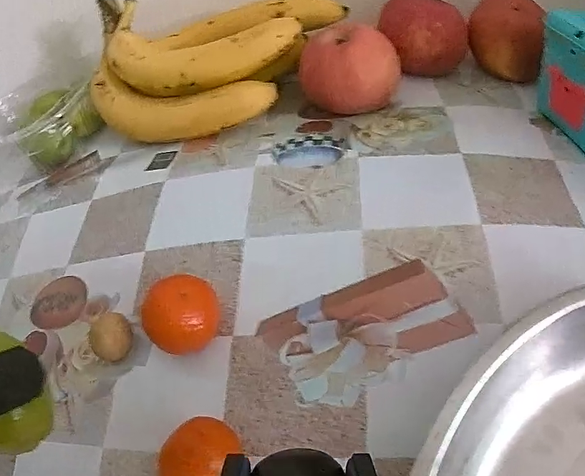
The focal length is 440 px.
Quick sanity check: the spot at pixel (218, 436) more than 100 millimetres out from the camera?
yep

Depth of the spot at pixel (425, 215) from the viewer?
239 millimetres

Depth estimate for the spot at pixel (32, 254), please.
301 millimetres

what is distance between the spot at pixel (218, 436) and the spot at pixel (32, 254)
238 millimetres

